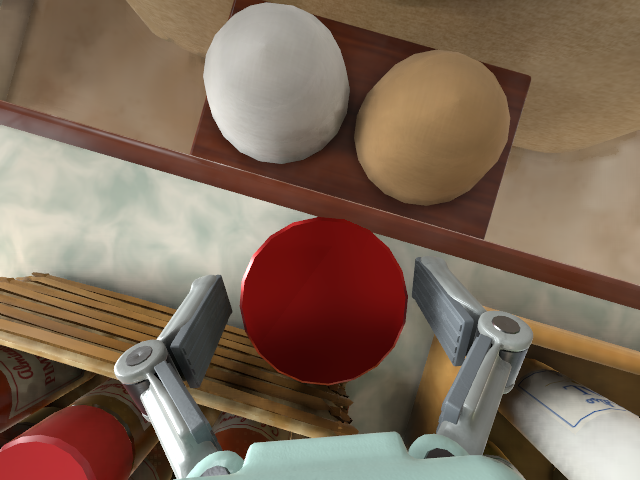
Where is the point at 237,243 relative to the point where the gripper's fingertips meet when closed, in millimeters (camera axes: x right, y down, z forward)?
(-63, -20, 64)

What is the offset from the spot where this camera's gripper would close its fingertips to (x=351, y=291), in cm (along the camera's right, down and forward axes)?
(1.2, -0.3, -3.2)

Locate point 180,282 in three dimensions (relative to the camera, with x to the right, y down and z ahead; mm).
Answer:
(-107, 33, 199)

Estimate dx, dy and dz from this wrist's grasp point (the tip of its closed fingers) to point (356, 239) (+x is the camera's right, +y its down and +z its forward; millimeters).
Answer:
(14, -23, -32)

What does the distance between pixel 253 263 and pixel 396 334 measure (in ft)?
0.21

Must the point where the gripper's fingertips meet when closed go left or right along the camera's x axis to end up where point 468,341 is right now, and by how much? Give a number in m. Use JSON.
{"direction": "right", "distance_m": 0.054}

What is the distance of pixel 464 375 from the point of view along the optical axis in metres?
0.07

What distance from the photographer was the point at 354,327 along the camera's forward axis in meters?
0.10

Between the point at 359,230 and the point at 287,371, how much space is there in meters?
0.06

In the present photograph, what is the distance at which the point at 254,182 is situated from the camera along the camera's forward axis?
0.20 m

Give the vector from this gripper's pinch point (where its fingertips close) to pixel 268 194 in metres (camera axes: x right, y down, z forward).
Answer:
(-0.040, -0.058, 0.065)

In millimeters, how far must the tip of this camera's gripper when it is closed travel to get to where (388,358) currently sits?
106

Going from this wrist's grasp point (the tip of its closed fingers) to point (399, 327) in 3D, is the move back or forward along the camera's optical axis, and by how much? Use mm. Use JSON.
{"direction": "back", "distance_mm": 32}

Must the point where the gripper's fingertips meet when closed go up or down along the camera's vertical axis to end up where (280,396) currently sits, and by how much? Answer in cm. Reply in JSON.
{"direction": "down", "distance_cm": 5.7}

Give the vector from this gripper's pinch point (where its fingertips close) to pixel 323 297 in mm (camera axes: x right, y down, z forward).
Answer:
(1, 0, -32)

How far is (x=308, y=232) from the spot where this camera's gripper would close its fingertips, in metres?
0.04

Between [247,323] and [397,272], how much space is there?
63 millimetres

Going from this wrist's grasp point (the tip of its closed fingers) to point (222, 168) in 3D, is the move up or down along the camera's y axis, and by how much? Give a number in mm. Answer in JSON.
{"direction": "up", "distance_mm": 79}

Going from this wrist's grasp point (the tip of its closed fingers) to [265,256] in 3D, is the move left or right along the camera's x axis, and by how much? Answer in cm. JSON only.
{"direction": "left", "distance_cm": 2.2}

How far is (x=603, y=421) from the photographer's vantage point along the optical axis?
4.92 inches
